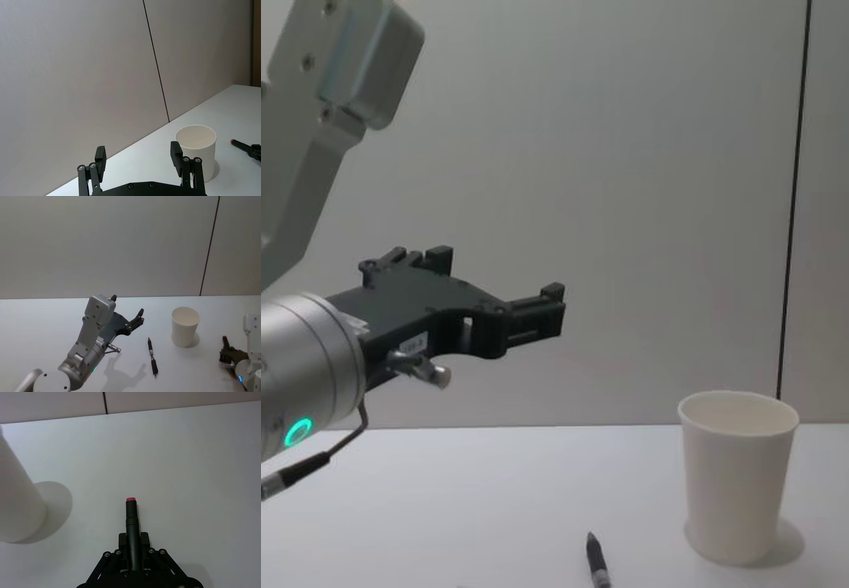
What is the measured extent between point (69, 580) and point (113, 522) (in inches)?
3.09

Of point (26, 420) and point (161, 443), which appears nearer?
point (161, 443)

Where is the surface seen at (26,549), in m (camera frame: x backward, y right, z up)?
(-0.187, -0.121, -0.070)

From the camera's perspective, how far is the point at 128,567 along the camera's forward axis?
14.6 centimetres

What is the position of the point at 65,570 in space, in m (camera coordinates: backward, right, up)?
(-0.173, -0.071, -0.088)

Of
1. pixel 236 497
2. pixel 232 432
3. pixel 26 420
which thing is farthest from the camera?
pixel 26 420

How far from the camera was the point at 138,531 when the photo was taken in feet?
0.555

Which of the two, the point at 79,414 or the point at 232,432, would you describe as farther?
the point at 79,414

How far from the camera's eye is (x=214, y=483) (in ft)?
0.780

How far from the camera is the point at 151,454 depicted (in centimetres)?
27.5

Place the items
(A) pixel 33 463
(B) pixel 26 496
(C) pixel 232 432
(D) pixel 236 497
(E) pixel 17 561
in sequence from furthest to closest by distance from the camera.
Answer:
1. (C) pixel 232 432
2. (A) pixel 33 463
3. (D) pixel 236 497
4. (E) pixel 17 561
5. (B) pixel 26 496

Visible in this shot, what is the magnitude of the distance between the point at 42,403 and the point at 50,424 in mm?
40

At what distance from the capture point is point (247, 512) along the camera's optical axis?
208mm

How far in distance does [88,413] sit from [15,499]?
258 millimetres

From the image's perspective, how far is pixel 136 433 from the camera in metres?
0.309

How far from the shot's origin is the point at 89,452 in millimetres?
279

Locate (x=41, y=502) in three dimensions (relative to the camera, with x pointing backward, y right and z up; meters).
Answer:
(-0.192, -0.106, -0.014)

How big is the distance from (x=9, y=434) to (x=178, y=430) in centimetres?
33.7

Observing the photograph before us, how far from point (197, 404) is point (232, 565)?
32.3 centimetres

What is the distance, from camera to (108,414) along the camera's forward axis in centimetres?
34.2

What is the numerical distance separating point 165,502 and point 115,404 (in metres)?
0.235

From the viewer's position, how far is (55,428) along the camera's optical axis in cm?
32.7
